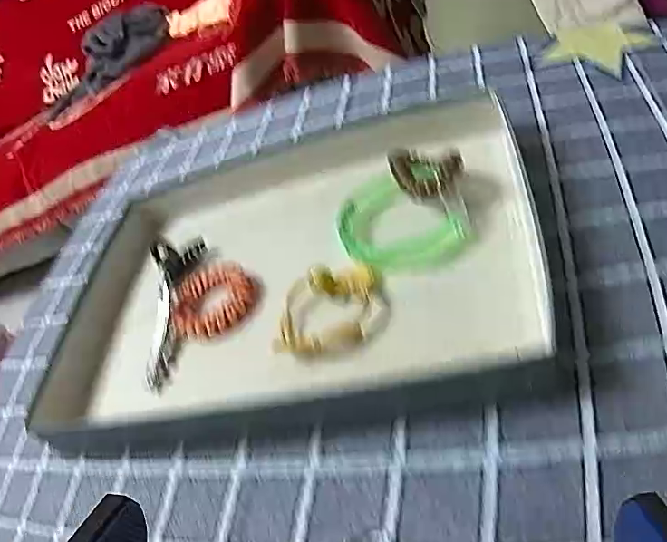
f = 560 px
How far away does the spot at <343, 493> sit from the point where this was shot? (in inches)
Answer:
9
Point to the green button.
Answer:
Not visible
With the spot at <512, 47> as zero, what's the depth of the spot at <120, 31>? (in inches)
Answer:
36
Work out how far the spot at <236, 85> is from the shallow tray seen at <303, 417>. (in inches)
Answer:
34
